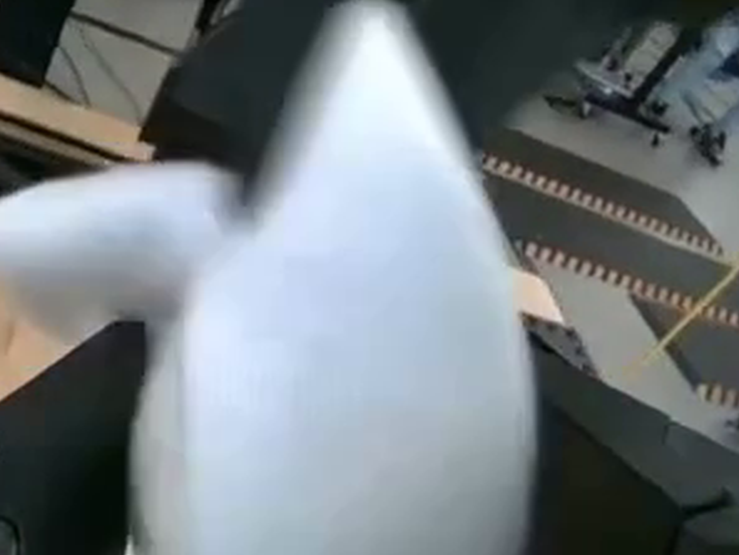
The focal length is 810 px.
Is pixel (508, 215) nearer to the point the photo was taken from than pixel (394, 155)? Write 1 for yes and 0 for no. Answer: 0
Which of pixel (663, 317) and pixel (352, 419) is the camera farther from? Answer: pixel (663, 317)
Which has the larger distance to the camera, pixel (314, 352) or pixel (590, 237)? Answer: pixel (590, 237)
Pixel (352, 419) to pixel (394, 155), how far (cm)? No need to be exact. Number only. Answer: 2
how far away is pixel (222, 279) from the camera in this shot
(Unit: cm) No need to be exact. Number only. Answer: 7
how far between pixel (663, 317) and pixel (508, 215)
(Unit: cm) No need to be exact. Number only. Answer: 66
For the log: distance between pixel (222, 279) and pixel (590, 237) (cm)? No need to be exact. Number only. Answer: 351
